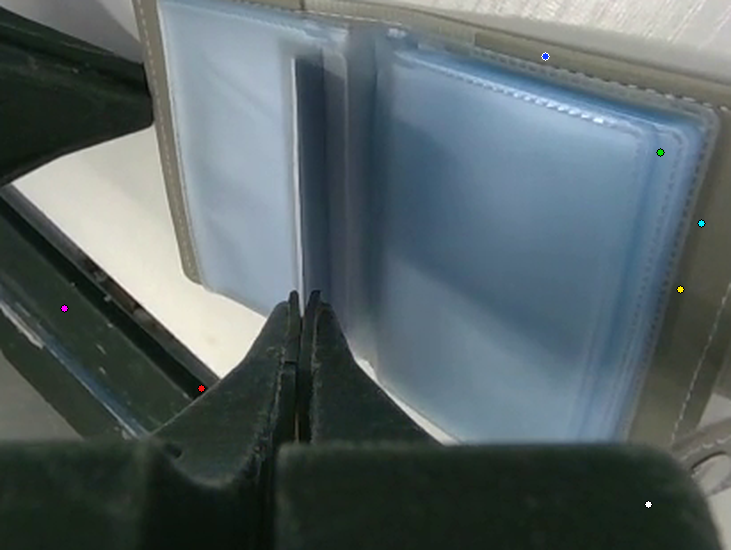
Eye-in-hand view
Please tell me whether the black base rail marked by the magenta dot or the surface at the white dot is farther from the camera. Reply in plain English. The black base rail marked by the magenta dot is the more distant one.
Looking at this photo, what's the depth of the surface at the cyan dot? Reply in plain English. The camera is 12.2 cm from the surface at the cyan dot.
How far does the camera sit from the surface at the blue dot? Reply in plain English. Looks like 12.8 cm.
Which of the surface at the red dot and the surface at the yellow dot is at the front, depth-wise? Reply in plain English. the surface at the yellow dot
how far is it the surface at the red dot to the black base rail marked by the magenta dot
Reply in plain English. It comes to 8.5 cm.
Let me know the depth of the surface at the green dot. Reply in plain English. It's about 11.5 cm away.
